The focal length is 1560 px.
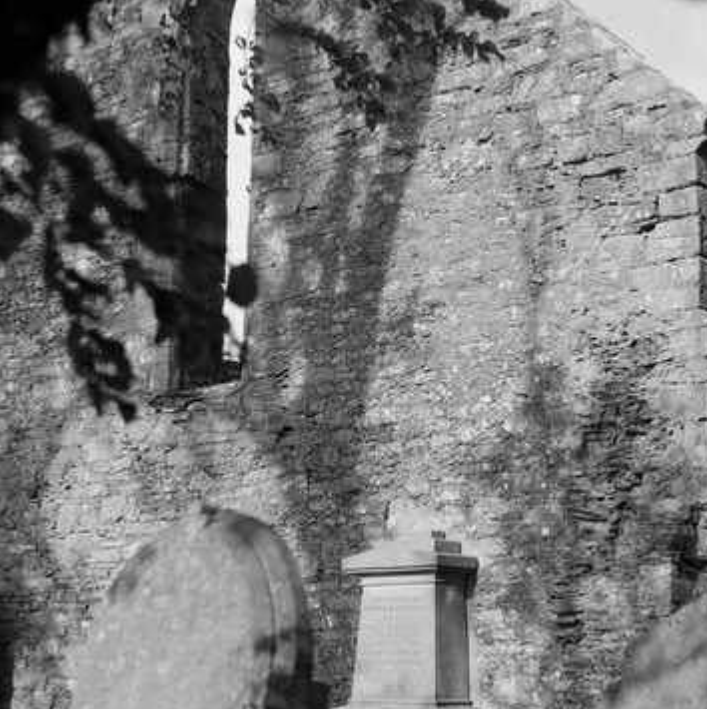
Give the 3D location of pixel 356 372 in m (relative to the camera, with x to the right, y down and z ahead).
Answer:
(0.02, 0.14, 11.75)

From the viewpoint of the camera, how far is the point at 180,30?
13.8 m

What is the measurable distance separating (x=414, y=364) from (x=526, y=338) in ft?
3.20

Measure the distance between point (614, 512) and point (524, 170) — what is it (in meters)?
2.60

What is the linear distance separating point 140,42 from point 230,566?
10.7 m

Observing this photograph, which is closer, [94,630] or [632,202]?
[94,630]

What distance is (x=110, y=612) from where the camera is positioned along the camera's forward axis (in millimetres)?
4721

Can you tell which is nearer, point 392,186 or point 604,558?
point 604,558

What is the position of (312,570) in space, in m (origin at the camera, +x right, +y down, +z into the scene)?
(-0.31, 1.61, 11.65)

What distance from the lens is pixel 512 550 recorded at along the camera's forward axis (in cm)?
1055

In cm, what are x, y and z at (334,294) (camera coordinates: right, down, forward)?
(-14, -46, 1210)

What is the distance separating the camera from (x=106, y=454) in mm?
13235

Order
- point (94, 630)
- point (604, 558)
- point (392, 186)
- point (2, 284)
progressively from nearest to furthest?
1. point (94, 630)
2. point (604, 558)
3. point (392, 186)
4. point (2, 284)

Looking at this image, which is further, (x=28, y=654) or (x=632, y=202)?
(x=28, y=654)

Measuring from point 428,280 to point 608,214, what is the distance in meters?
1.54

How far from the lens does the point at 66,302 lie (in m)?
3.38

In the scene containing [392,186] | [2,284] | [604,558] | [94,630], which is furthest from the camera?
[2,284]

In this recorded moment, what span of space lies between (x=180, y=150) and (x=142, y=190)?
10902 millimetres

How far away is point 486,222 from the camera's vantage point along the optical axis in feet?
37.0

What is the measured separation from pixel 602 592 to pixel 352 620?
2059 mm

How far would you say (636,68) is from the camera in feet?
35.2

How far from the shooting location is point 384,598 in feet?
34.9

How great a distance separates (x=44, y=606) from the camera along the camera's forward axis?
1349 cm
